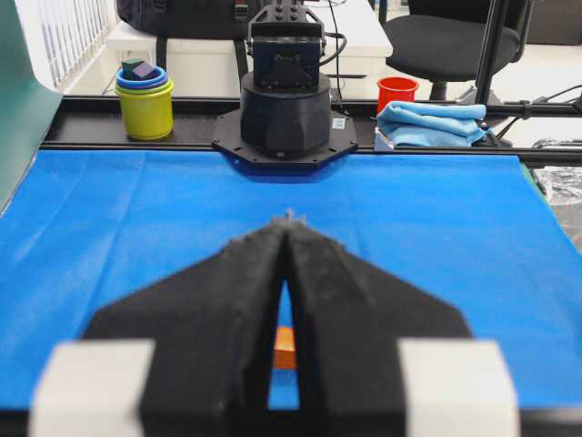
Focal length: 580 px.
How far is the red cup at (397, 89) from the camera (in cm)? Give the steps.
Physical span ≈ 6.2 cm
Endpoints: (379, 96), (417, 82)
Apparent span = √((417 − 379)² + (96 − 82)²) = 40 px
Depth = focal length × physical span / apparent span = 580 × 6.2 / 40 = 89.9 cm
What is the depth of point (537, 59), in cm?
374.9
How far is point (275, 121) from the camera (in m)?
0.733
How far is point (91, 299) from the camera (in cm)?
52.6
